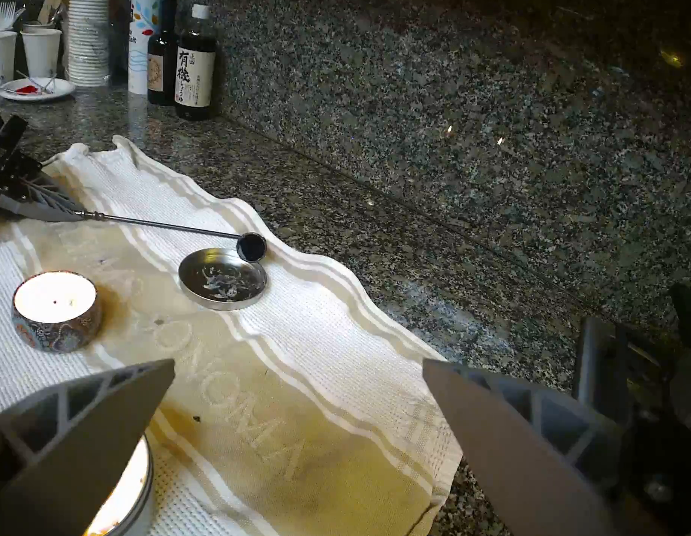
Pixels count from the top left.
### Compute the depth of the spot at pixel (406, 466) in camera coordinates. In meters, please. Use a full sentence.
Measured from the camera, the spot at pixel (406, 466) is 0.244 m away.

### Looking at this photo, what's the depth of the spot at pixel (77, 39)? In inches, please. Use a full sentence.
In this image, the depth of the spot at pixel (77, 39) is roughly 24.5 in.

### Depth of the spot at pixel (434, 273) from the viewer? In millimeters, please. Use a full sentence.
Measured from the camera, the spot at pixel (434, 273) is 473 mm away.

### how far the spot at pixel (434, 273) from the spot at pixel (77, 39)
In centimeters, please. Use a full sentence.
Going straight from the spot at pixel (434, 273) to the spot at pixel (77, 39) covers 83.8 cm.

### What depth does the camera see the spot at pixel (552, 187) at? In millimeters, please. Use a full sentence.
From the viewpoint of this photo, the spot at pixel (552, 187) is 489 mm away.

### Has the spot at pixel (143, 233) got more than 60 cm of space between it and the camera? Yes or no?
no

